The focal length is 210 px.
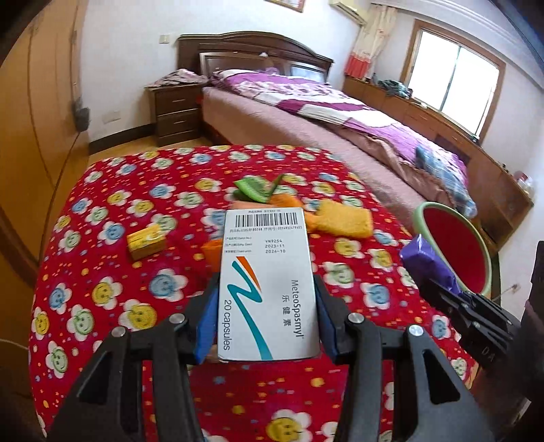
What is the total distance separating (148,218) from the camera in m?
0.241

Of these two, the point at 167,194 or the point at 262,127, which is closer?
the point at 167,194

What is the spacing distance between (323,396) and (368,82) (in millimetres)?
3626

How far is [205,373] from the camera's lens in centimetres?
13.4

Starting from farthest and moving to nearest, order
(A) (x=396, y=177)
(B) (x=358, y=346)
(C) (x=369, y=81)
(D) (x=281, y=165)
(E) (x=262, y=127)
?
1. (C) (x=369, y=81)
2. (E) (x=262, y=127)
3. (A) (x=396, y=177)
4. (D) (x=281, y=165)
5. (B) (x=358, y=346)

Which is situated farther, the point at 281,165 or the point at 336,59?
the point at 336,59

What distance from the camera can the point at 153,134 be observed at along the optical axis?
1.583 meters

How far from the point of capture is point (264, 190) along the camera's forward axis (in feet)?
1.036

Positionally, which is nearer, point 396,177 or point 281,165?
point 281,165

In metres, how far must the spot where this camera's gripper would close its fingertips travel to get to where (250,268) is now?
0.028

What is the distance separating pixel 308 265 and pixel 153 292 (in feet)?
0.515

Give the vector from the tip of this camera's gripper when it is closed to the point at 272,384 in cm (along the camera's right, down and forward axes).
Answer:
(0.3, 9.7, 0.6)

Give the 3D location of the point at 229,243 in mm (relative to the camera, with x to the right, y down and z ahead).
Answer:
(-22, 10, 115)

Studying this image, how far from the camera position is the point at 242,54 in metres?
1.537

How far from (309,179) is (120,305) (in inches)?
13.38

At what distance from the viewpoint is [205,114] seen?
1454mm

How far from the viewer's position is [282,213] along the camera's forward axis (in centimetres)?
12.7

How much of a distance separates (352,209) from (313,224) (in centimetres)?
7.6

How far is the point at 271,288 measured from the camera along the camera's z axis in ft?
0.332

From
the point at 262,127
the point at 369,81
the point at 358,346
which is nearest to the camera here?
the point at 358,346

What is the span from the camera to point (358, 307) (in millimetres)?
197

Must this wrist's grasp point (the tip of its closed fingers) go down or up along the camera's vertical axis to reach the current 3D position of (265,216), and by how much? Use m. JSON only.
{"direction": "up", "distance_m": 0.040}

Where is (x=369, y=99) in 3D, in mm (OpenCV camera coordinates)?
(1516, -1908, 2509)

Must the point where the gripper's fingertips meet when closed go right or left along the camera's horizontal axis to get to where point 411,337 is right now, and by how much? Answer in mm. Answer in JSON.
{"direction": "right", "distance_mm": 56}

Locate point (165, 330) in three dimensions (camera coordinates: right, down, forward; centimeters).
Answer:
(-4.0, 4.1, 6.7)

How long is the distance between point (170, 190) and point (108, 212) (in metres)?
0.102

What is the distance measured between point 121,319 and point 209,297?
0.137m
